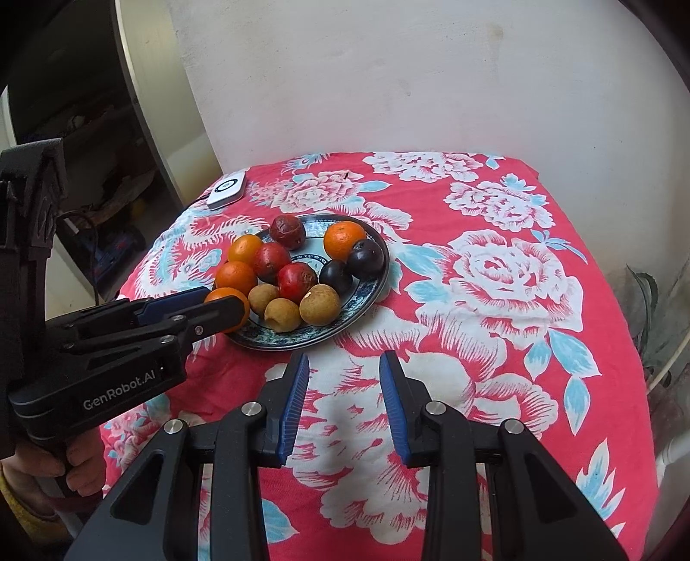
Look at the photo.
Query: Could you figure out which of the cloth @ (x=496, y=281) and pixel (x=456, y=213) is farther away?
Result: It would be pixel (x=456, y=213).
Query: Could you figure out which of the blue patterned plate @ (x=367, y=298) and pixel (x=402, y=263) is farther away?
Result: It would be pixel (x=402, y=263).
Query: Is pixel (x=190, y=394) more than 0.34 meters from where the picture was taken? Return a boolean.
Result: False
